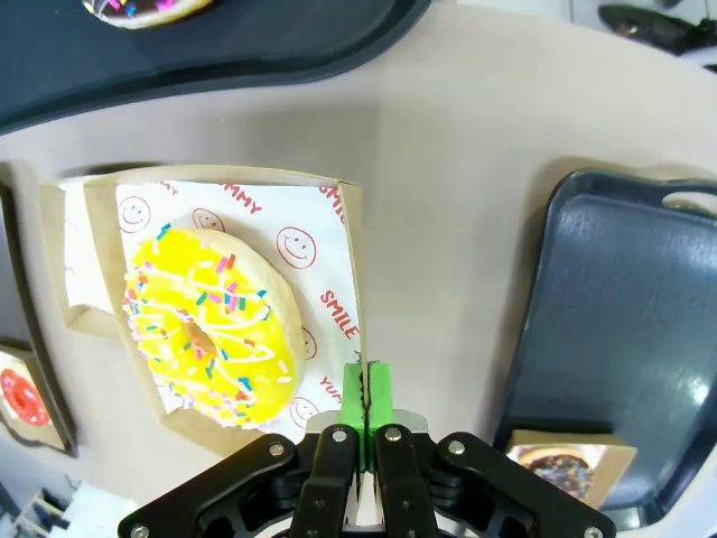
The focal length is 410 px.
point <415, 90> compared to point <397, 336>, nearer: Point <415, 90>
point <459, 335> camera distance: 306 millimeters
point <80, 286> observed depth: 335 millimeters
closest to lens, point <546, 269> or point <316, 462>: Point <316, 462>
